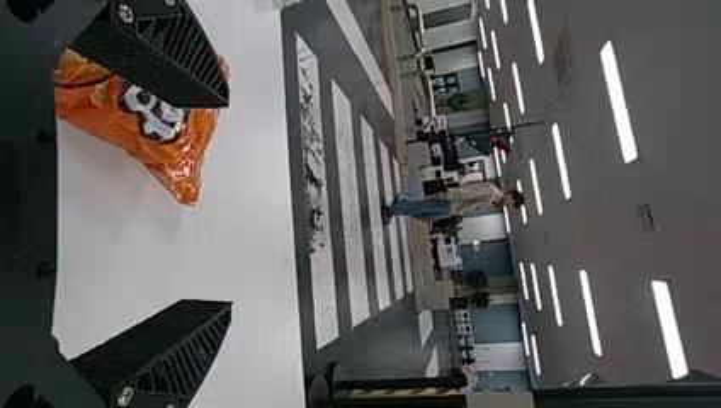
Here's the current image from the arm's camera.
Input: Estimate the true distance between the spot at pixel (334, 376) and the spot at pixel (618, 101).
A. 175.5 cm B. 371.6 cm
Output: B.
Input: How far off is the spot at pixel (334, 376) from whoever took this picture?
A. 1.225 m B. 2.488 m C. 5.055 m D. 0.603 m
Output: B.
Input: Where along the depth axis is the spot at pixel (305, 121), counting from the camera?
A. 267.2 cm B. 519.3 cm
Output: A.
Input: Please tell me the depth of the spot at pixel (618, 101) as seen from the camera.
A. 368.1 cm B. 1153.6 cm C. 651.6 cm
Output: A.
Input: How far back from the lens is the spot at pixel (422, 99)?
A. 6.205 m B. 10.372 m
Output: B.
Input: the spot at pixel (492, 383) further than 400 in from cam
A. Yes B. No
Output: A.
